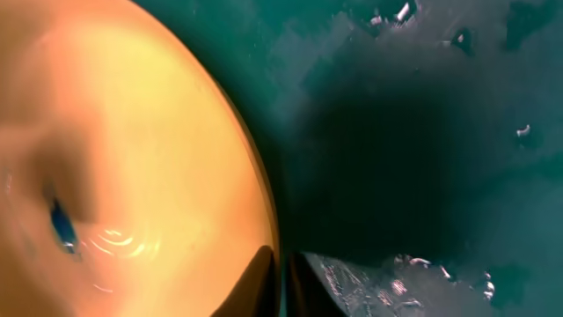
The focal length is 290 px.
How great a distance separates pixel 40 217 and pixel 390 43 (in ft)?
0.596

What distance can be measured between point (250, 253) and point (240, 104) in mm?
56

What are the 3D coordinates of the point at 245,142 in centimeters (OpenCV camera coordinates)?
(-1.2, -0.5, 10.2)

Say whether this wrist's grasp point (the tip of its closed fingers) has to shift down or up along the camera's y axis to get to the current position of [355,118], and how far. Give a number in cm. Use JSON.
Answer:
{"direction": "up", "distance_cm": 4.7}

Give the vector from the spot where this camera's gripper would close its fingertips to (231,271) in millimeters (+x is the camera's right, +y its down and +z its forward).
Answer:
(-19, 11, 20)

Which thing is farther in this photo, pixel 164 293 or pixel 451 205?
pixel 164 293

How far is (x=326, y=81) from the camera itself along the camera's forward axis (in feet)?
0.304

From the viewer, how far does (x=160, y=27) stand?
10.6 cm

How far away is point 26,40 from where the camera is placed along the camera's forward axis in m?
0.126

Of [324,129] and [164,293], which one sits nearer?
[324,129]

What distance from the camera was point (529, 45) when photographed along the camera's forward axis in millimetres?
75

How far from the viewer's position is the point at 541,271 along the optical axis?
0.083m

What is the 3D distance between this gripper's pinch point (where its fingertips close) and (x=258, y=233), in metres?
0.015

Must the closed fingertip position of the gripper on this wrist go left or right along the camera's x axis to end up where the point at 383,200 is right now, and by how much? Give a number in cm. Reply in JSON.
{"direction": "right", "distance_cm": 3.4}

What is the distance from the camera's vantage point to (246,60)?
100 millimetres

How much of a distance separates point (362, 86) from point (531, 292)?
80 millimetres

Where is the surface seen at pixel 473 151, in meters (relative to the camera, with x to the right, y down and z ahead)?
(0.057, -0.002, 0.083)

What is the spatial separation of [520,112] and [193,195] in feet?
0.361

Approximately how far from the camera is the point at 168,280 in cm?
12.7

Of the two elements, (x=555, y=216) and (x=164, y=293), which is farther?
(x=164, y=293)

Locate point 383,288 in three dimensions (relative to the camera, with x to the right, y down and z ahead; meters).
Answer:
(0.037, 0.046, 0.099)

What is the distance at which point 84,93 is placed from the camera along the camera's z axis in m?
0.121

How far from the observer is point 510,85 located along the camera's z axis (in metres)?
0.078

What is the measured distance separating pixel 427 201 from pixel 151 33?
0.114 m

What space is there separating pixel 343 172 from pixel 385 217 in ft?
0.067
